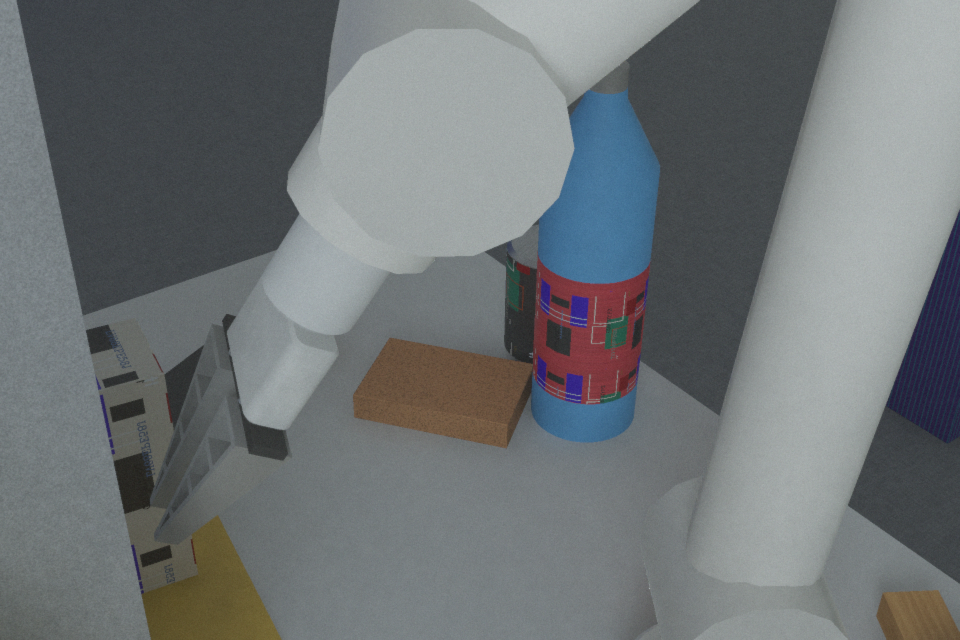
Comparing the spot at pixel column 96, row 591 and the bottle at column 595, row 271, the smaller distance from the camera belongs to the spot at pixel column 96, row 591.
The estimated depth of the spot at pixel column 344, row 441 from the camera is 99.1 cm.
Measured from the camera, the closer of the spot at pixel column 89, row 164 and the box at column 445, row 392 is the box at column 445, row 392.
